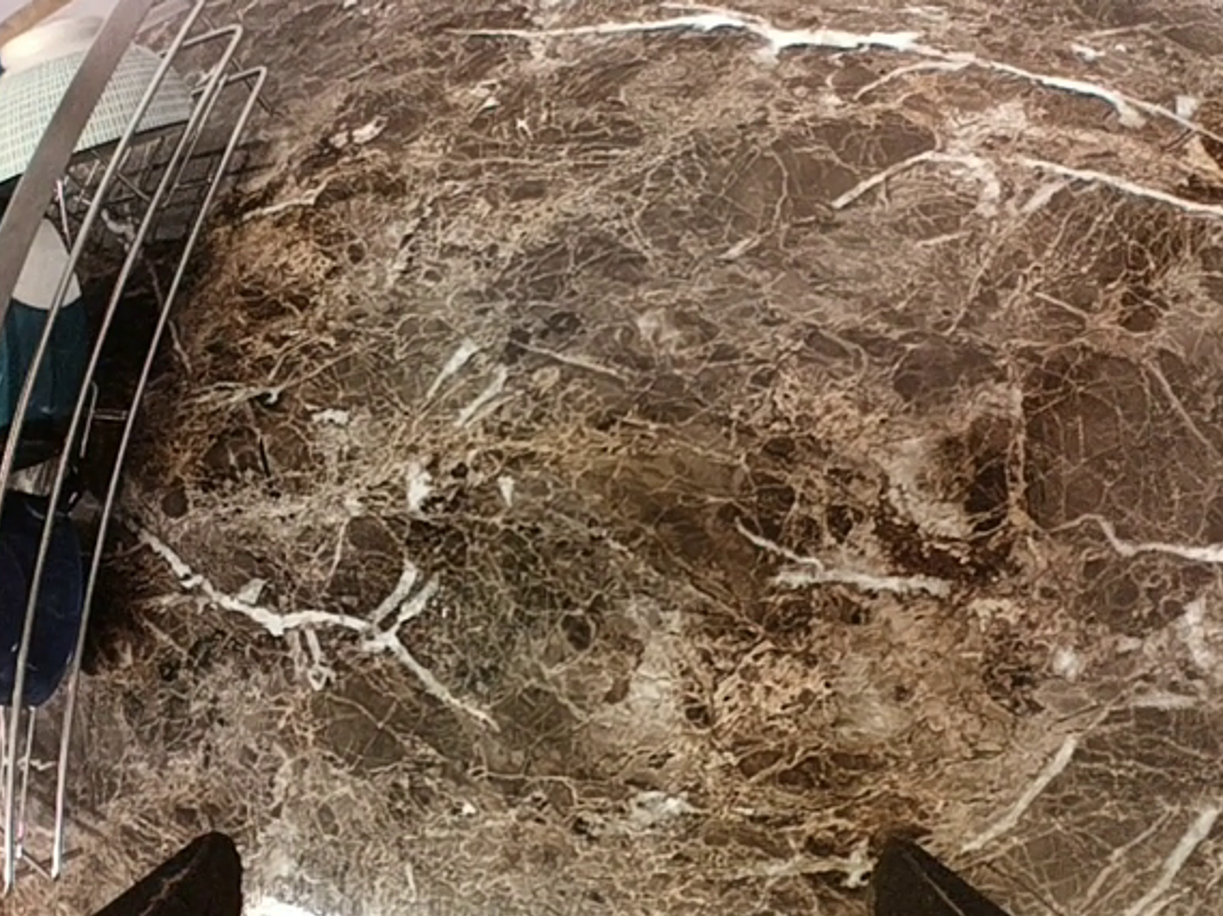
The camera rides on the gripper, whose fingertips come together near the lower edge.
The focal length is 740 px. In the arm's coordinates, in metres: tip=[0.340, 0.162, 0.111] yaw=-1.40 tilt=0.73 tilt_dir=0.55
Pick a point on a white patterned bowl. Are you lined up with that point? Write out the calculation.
White patterned bowl: pixel (3, 130)
Where the gripper would land if lowered straight down: (677, 791)
Offset right in the picture: about -0.208 m
Offset up in the picture: about 0.211 m
Picture right, in the arm's axes = (cos(yaw), sin(yaw)) = (cos(-1.40), sin(-1.40)) = (0.170, -0.985)
Picture up, in the arm's axes = (-sin(yaw), cos(yaw)) = (0.985, 0.170)
Move = offset right * picture right + offset up * picture up = -0.208 * (0.170, -0.985) + 0.211 * (0.985, 0.170) = (0.172, 0.241) m
Goal = tip + move = (0.340, 0.162) + (0.172, 0.241) = (0.512, 0.403) m
Length of the move = sqrt(0.172^2 + 0.241^2) = 0.296 m
Lined up (within 0.02 m)? 0.296 >= 0.02, so no
